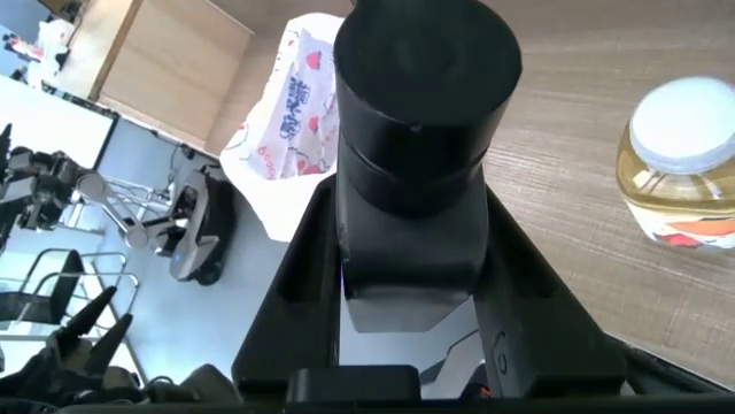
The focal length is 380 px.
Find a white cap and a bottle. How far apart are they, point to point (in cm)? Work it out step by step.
White cap: pixel (682, 122), depth: about 15.8 cm
Bottle: pixel (674, 168), depth: about 16.3 cm
Gap in the image plane: about 1.9 cm
Depth gap = 16.3 - 15.8 = 0.5 cm
Straight-line distance = sqrt(gap in the image plane^2 + depth gap^2) = sqrt(1.9^2 + 0.5^2) = 2.0 cm
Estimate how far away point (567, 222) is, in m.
0.345
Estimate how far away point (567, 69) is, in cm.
39.1
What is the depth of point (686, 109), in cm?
15.7
